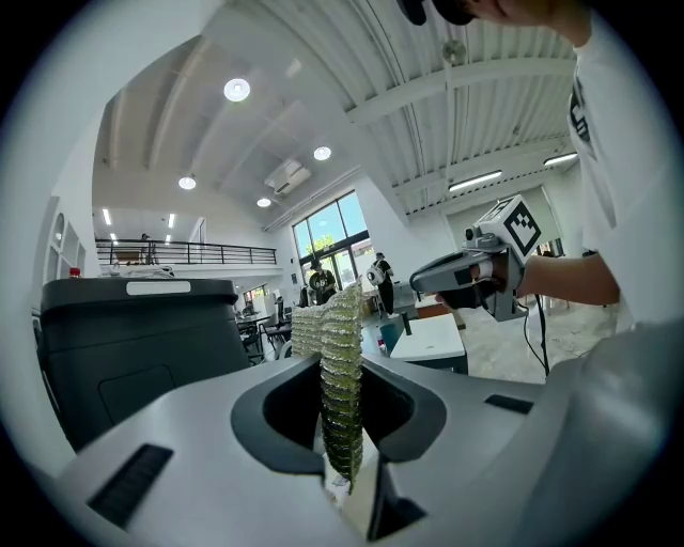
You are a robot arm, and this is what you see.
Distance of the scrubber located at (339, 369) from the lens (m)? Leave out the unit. 0.081
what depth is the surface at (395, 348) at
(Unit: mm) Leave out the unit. 929
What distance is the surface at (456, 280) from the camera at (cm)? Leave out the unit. 17.6
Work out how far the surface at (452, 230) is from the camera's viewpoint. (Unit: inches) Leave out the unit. 152.7
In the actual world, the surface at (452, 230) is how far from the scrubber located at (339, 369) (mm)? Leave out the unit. 5151
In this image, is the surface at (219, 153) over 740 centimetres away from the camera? No.
